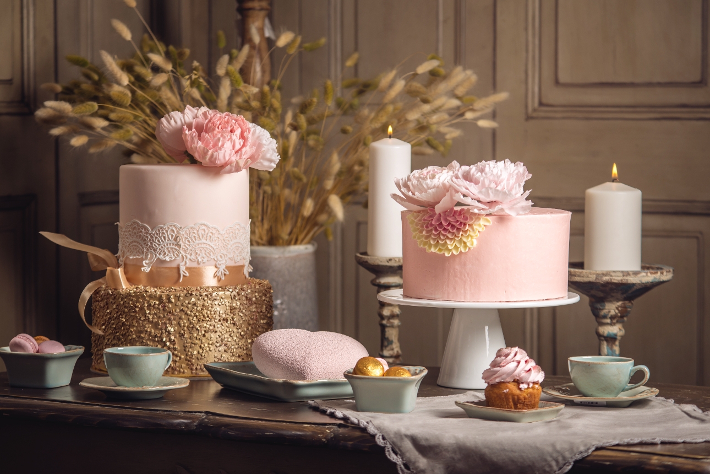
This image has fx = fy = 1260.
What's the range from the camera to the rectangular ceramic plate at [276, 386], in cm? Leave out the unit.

157.8

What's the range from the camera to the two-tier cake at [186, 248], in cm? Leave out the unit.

174.0

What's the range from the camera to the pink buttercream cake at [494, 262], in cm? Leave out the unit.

160.8

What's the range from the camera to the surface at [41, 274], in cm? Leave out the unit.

213.9

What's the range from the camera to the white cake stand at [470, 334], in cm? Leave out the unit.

168.0

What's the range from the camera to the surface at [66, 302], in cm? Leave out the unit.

219.9

